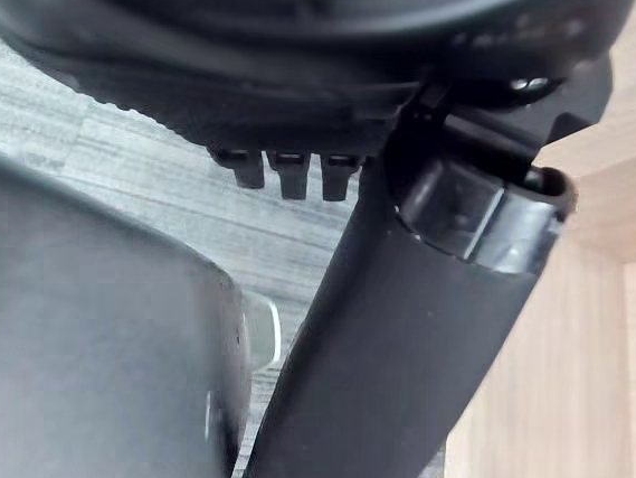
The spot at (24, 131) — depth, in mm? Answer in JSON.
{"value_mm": 424}
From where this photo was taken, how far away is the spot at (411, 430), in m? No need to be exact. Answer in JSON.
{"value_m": 0.05}
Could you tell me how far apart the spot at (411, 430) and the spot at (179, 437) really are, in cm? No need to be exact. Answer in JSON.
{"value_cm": 5}
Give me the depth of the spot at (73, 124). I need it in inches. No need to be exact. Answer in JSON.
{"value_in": 17}
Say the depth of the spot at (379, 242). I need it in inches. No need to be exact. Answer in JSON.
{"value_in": 2}
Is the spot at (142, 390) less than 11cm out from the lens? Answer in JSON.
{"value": true}
